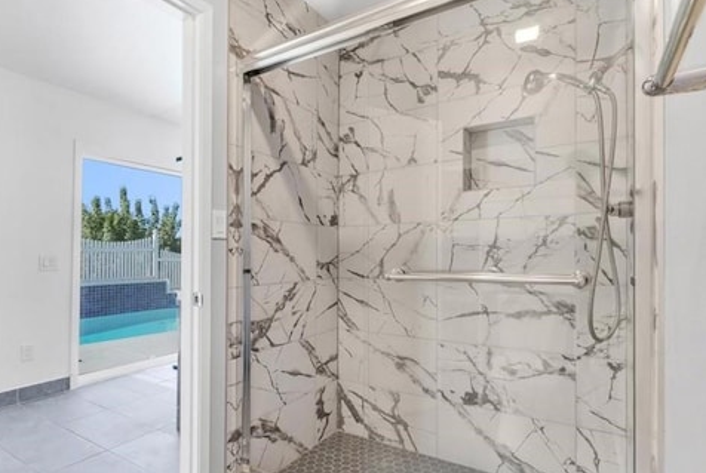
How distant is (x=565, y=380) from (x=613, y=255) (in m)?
0.57

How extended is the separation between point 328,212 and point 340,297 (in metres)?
0.50

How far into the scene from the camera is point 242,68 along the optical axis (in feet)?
5.86

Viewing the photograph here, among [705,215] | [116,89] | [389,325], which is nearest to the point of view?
[705,215]

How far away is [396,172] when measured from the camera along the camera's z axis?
217 cm

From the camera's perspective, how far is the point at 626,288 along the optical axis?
149 cm

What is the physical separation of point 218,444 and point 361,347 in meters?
0.92

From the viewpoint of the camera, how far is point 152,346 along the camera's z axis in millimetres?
4149

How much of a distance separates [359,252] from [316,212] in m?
0.33

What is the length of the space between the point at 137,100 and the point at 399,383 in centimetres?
327

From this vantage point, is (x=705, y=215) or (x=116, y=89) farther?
(x=116, y=89)

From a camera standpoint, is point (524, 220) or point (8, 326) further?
point (8, 326)

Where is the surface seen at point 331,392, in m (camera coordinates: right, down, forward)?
(-0.13, 0.90, 2.25)

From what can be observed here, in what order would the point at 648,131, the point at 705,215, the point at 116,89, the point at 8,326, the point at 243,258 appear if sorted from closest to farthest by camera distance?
the point at 705,215 → the point at 648,131 → the point at 243,258 → the point at 8,326 → the point at 116,89

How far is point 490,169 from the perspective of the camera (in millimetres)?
1931

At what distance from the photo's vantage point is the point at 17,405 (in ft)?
9.13

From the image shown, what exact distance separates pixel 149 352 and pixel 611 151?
422 centimetres

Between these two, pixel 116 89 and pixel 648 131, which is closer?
pixel 648 131

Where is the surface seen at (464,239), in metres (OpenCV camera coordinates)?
(0.54, 0.02, 1.96)

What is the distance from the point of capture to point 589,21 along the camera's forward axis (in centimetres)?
173

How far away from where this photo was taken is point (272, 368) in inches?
74.9

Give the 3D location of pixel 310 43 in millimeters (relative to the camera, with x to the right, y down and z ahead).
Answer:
(-173, -773, 1661)

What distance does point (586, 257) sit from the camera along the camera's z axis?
168 cm
